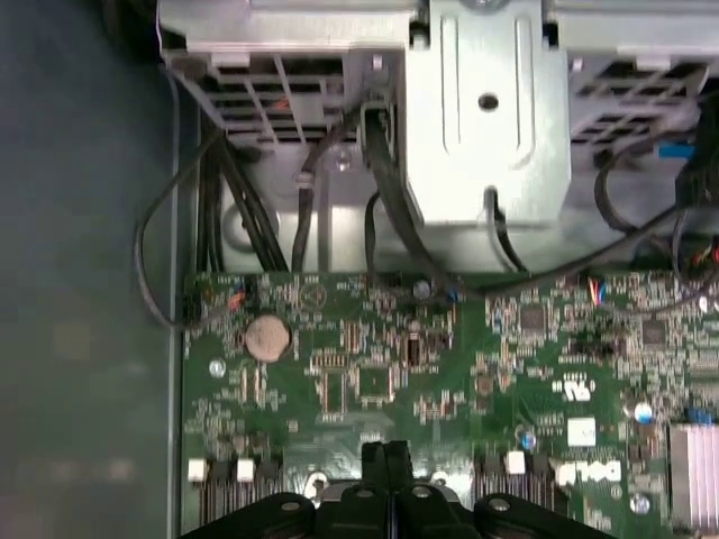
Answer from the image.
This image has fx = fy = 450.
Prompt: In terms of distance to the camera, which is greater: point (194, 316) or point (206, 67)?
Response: Point (194, 316).

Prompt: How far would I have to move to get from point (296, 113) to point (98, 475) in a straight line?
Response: 14.9 cm.

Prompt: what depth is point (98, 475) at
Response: 14.2 cm.

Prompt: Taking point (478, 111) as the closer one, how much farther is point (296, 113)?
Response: 5.3 cm.

